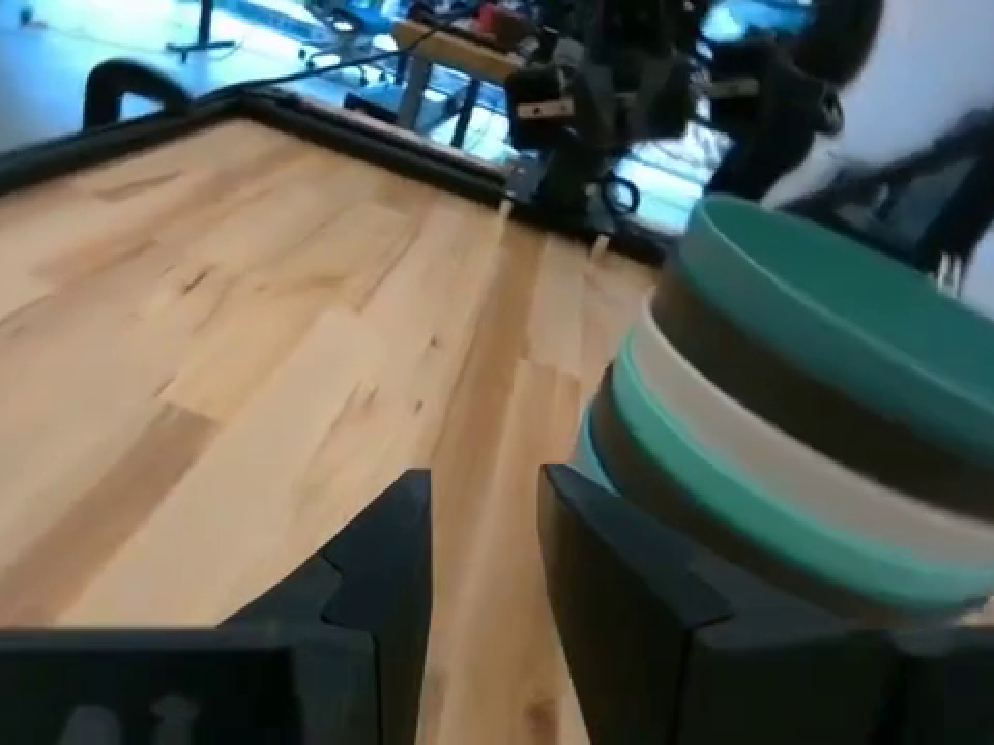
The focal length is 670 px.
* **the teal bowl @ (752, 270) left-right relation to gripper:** right
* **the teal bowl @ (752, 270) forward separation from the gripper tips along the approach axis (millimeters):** 95
